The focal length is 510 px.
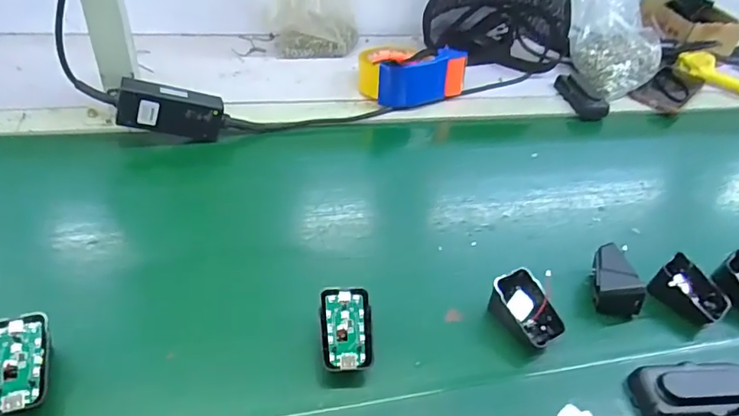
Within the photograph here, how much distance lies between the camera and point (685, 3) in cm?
102.3

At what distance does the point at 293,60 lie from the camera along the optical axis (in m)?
0.845

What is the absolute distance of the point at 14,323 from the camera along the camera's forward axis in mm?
388

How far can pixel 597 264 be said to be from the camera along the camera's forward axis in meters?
0.525

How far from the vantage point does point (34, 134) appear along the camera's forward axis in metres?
0.624

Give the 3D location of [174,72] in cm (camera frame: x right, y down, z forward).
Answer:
(-29.3, -20.5, 77.2)

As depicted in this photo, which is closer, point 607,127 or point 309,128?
point 309,128

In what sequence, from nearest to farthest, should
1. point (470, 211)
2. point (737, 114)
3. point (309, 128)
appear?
1. point (470, 211)
2. point (309, 128)
3. point (737, 114)

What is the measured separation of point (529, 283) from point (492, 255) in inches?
2.79

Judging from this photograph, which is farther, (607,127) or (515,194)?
(607,127)

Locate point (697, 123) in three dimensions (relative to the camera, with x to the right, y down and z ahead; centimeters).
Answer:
(59.3, -15.3, 92.7)

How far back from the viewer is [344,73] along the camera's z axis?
83.1 centimetres

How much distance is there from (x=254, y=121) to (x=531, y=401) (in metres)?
0.461

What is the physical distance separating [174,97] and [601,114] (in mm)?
618

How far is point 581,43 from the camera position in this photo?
910 millimetres

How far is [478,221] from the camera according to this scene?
0.585 m

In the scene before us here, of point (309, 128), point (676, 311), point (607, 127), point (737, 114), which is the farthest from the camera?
point (737, 114)

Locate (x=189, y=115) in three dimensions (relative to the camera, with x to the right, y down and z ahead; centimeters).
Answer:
(-21.7, -11.1, 61.7)

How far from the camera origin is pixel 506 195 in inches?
25.27

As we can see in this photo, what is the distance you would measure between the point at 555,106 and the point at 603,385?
0.495m

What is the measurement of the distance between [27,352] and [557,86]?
796 millimetres

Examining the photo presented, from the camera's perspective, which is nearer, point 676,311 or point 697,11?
point 676,311

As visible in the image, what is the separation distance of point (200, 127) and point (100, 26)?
15.0 centimetres
